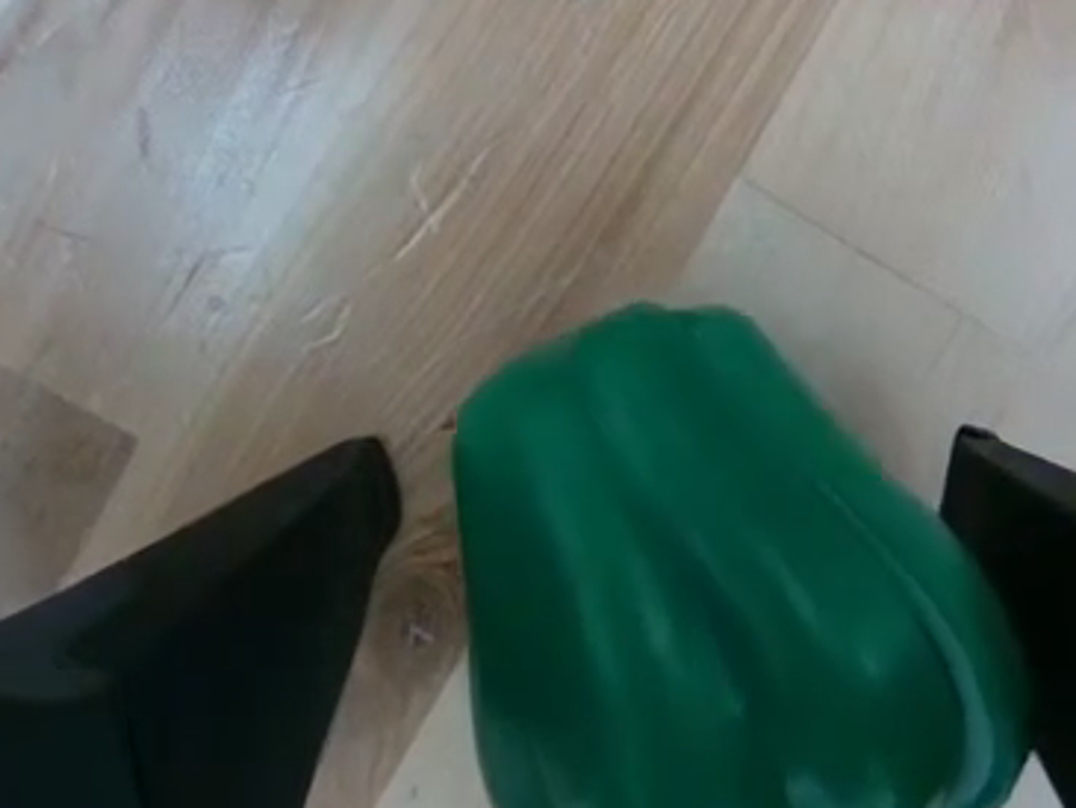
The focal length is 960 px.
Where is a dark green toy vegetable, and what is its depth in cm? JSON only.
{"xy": [750, 667], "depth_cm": 7.6}
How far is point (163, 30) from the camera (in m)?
0.098
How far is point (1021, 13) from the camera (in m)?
0.105
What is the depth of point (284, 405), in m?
0.103
